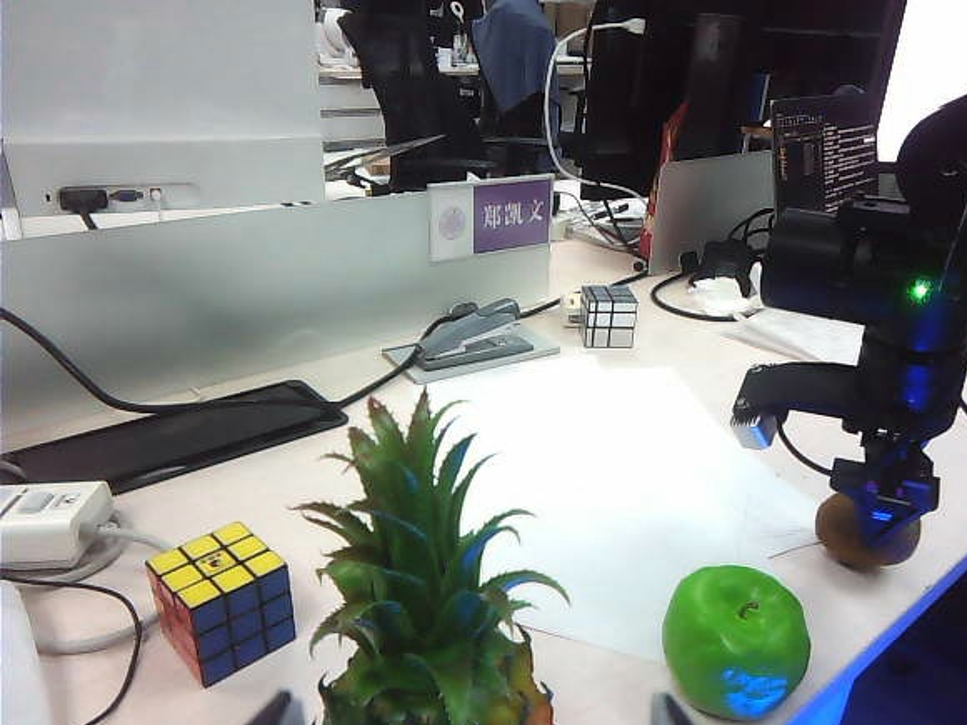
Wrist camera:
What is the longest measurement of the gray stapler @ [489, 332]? approx. 4.7 inches
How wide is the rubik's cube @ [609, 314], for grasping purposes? approx. 2.4 inches
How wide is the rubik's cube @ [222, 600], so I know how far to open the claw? approx. 3.1 inches
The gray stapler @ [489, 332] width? approx. 1.9 inches
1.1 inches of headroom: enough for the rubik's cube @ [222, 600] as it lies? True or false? false
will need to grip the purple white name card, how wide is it approx. 3.2 inches
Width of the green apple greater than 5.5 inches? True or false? false
